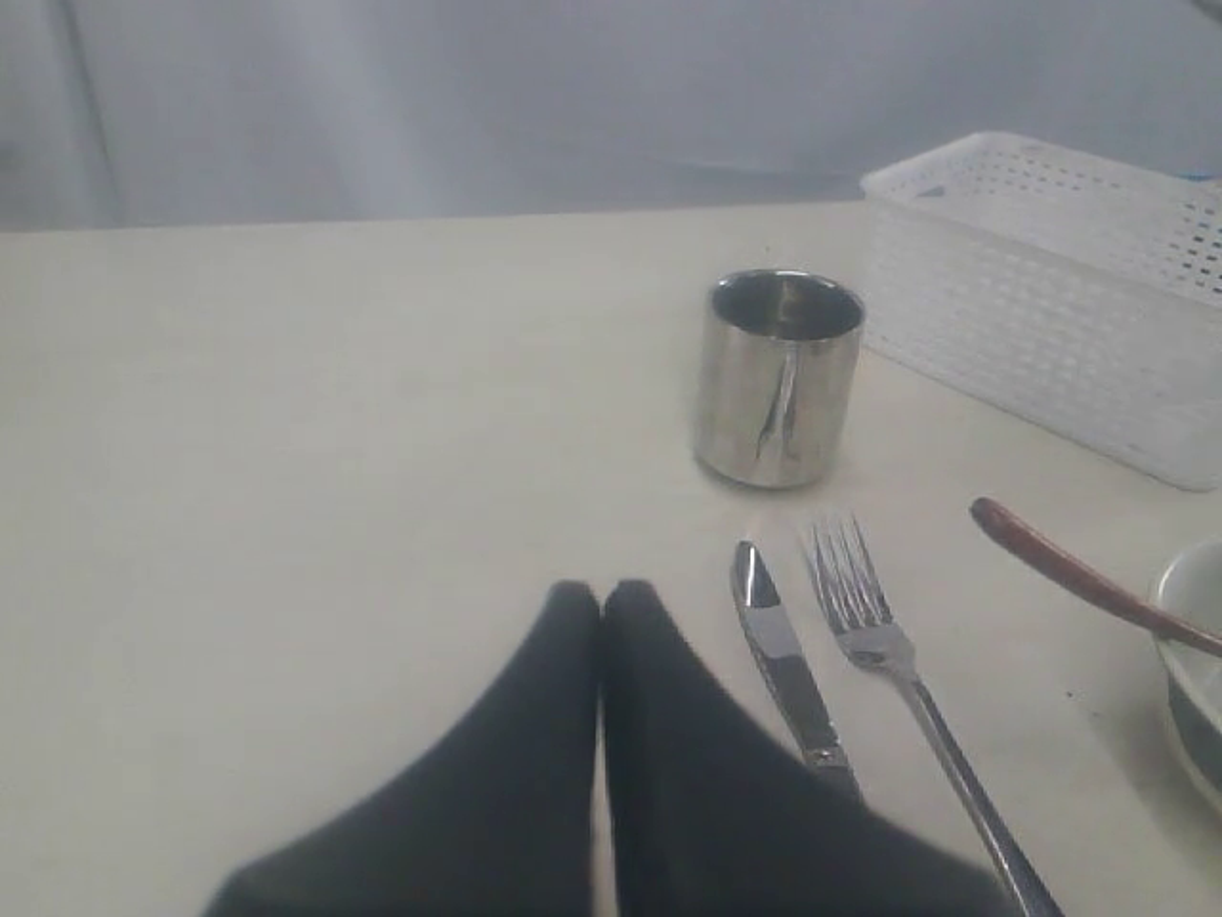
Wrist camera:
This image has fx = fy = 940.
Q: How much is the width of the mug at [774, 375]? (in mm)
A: 65
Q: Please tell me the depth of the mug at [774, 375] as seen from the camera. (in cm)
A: 39.5
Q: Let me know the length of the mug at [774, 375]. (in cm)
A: 10.5
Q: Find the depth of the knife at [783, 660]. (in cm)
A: 34.2
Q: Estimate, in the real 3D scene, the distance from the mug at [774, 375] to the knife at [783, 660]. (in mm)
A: 118
